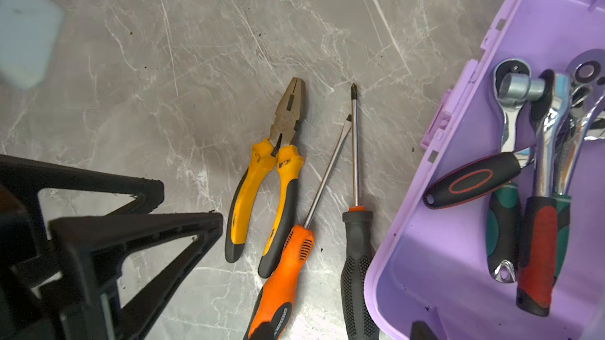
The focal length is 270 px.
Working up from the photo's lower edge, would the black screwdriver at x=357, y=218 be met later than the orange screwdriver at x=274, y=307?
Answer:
Yes.
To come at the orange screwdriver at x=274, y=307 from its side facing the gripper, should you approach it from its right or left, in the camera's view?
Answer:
Right.
